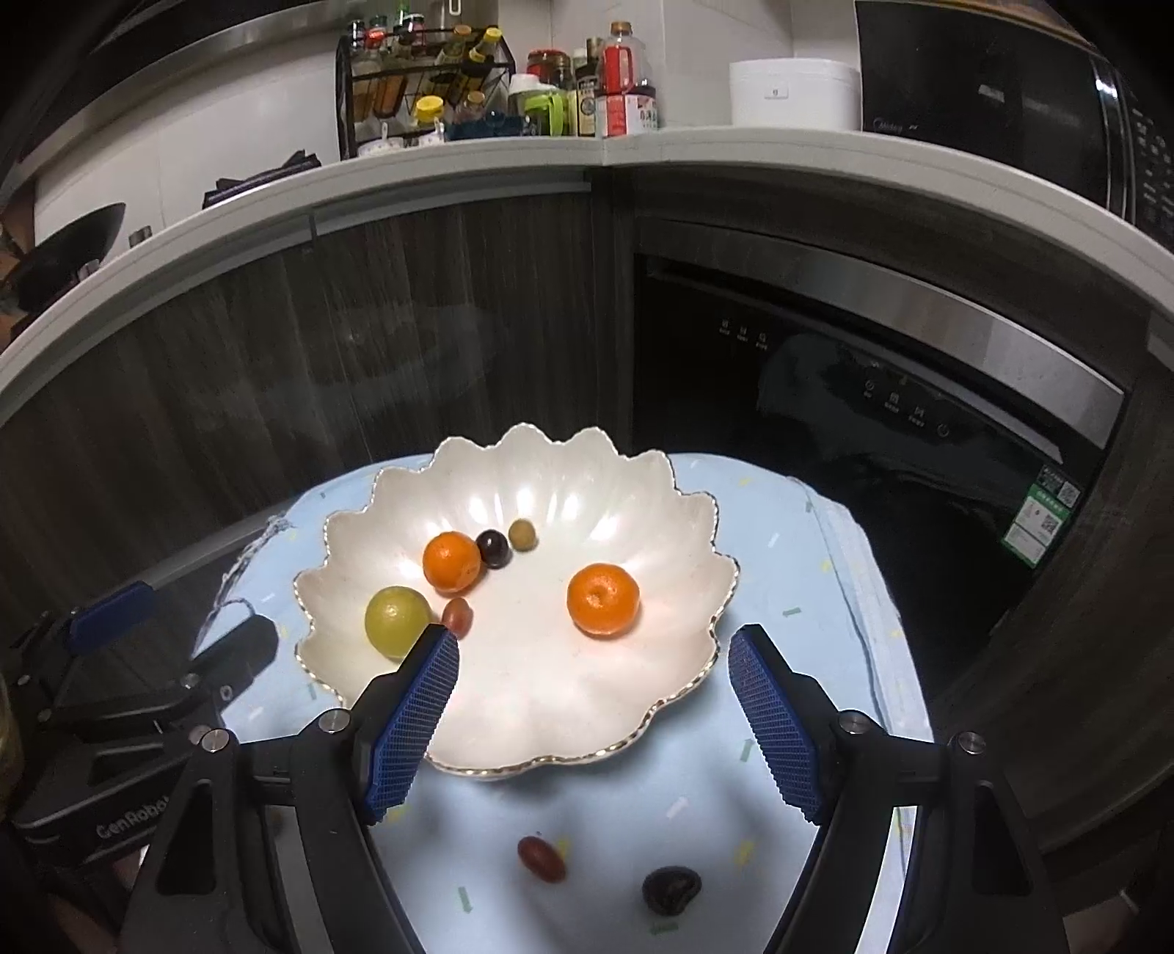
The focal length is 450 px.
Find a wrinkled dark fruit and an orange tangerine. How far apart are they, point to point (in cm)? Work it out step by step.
Wrinkled dark fruit: at (670, 889), depth ~ 15.4 cm
Orange tangerine: at (601, 594), depth ~ 27.7 cm
Gap across the image ~ 12.9 cm
Depth gap = 27.7 - 15.4 = 12.3 cm
Total distance = sqrt(gap across the image**2 + depth gap**2) = sqrt(12.9**2 + 12.3**2) = 17.8 cm
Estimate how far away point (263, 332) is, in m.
0.380
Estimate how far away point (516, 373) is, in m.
0.611
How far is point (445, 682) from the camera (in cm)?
10.2
